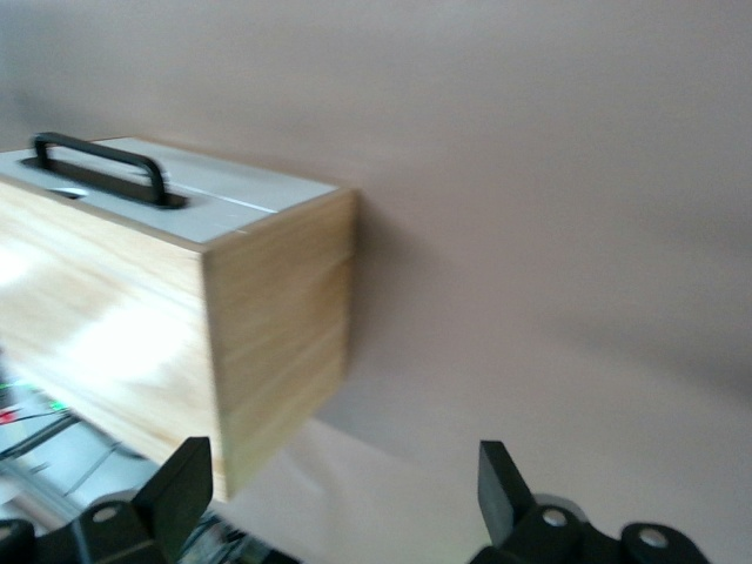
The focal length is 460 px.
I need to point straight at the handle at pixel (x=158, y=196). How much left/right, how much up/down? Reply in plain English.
Correction is 169 mm to the left and 106 mm up.
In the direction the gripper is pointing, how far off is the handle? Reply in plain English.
Approx. 223 mm.
